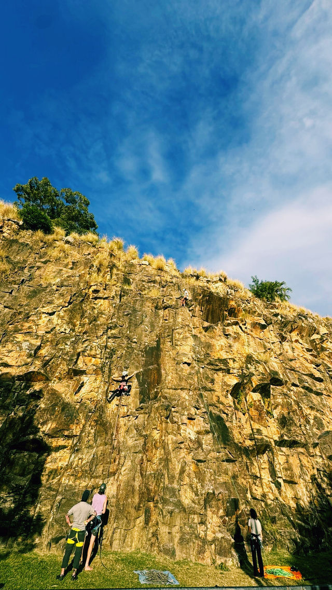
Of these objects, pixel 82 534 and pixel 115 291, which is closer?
pixel 82 534

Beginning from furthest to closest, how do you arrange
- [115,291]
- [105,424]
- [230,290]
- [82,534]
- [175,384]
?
1. [230,290]
2. [115,291]
3. [175,384]
4. [105,424]
5. [82,534]

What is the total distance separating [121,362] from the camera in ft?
40.3

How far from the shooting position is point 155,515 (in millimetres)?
9172

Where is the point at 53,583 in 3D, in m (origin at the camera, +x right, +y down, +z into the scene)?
(-2.85, 7.29, 6.15)

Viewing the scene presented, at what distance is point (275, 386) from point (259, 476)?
16.2 feet

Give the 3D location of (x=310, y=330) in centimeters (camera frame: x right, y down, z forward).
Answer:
(1155, 285, 1939)

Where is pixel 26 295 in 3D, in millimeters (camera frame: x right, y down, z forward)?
(-7284, 27, 12727)

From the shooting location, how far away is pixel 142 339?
529 inches

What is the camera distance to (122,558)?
777 centimetres

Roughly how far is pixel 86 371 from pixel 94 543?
19.3ft

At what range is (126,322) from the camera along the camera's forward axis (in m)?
13.8

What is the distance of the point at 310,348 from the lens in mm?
18594

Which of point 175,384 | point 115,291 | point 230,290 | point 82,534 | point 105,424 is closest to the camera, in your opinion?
point 82,534

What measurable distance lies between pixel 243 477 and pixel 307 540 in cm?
330

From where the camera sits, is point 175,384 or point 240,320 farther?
point 240,320

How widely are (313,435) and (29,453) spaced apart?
1401cm

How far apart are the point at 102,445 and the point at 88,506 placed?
2.71m

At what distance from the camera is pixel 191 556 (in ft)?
27.4

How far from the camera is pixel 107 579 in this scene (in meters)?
6.62

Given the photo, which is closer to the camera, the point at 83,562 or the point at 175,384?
the point at 83,562

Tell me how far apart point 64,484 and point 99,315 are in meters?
7.39

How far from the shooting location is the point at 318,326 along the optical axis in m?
20.1
